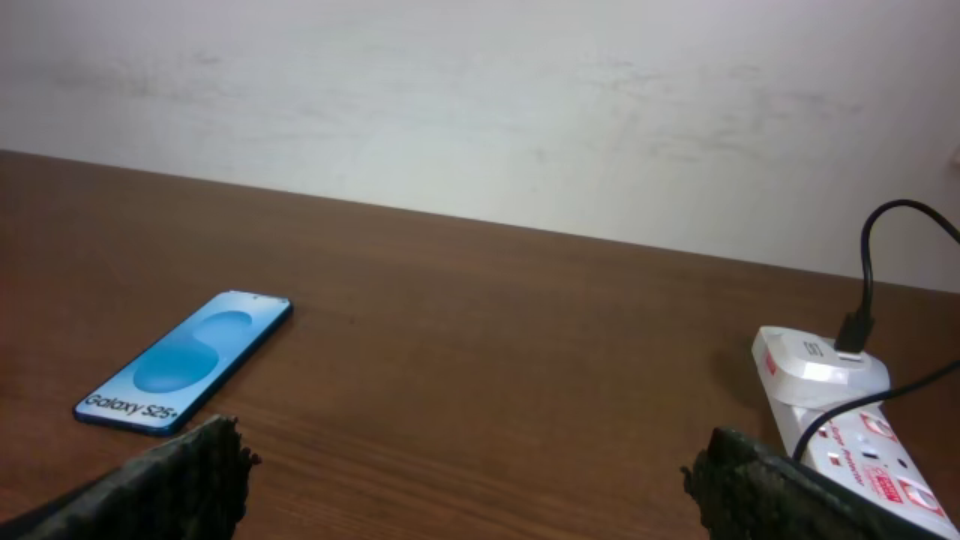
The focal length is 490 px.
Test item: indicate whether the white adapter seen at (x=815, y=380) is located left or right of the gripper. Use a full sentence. The lateral correction needed for the white adapter seen at (x=815, y=380) is to the right.
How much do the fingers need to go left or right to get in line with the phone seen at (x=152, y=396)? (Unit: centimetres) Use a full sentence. Compared with the fingertips, the phone seen at (x=152, y=396) sits off to the side by 22.0 cm to the left.
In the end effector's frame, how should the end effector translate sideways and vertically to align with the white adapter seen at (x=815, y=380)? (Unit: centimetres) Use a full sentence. Move the gripper 22.1 cm to the right and 12.6 cm down.
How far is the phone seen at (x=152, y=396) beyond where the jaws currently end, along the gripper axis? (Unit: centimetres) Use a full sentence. The forward distance from the fingertips along the approach axis to the phone seen at (x=152, y=396) is 18.8 cm.
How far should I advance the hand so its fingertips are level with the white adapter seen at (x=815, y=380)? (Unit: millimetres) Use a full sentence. The fingertips would draw even with the white adapter seen at (x=815, y=380) after a forward move of 187 mm.
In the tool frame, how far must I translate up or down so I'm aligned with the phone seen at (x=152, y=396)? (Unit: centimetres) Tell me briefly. It's 14.3 cm down in the gripper's frame.
